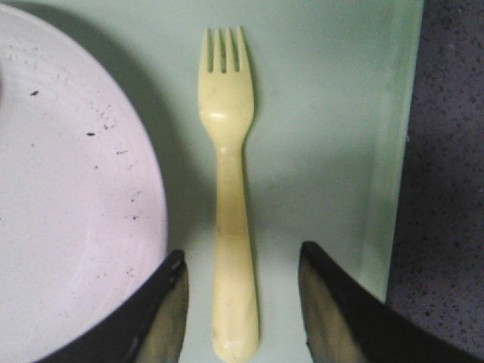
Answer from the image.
Question: Fingertips to the cream-white speckled plate located at (69, 197): how far? Report lengths in meters. Leave out the unit.
Answer: 0.110

Question: Gripper aimed at the yellow fork located at (228, 197), within 0.02 m?
Answer: yep

Question: What's the approach-axis offset to the yellow fork located at (228, 197) from the fingertips? Report lengths in meters. Leave out the unit.
Answer: 0.063

